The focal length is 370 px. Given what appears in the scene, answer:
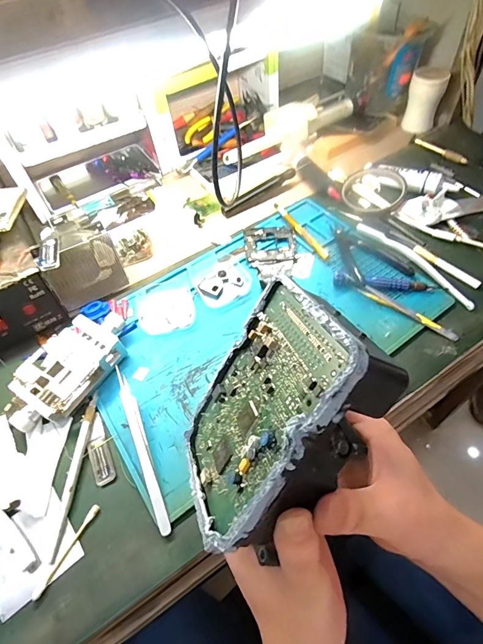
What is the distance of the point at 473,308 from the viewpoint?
0.403 m

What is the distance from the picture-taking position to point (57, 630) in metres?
0.273

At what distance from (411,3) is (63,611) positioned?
90.3cm

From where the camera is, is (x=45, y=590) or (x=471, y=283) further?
(x=471, y=283)

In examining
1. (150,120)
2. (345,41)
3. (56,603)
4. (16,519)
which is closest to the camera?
(56,603)

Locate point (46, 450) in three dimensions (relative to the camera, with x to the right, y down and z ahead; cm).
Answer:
(-18.4, 12.1, 34.9)

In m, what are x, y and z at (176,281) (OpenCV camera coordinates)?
(-0.077, -0.049, 0.444)

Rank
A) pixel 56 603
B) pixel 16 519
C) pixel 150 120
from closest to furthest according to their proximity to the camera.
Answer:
pixel 56 603
pixel 16 519
pixel 150 120

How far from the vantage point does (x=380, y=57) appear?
0.571 m

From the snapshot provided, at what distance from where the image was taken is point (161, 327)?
420 mm

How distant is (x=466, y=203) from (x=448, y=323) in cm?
20.9

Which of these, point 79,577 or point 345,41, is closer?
point 79,577

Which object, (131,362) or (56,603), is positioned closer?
(56,603)

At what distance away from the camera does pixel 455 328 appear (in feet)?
1.291

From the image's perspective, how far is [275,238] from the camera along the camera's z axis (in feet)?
1.601

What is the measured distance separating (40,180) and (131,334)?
1.179 feet

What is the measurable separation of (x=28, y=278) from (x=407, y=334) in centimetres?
39.6

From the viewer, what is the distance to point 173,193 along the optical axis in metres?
0.571

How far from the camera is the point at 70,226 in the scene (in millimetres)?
547

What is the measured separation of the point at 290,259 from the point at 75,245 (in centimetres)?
24.9

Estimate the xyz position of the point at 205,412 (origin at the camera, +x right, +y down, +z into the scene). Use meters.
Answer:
(-0.026, 0.064, 0.262)

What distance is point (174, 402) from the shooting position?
36.9 cm

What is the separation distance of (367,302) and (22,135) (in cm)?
48.8
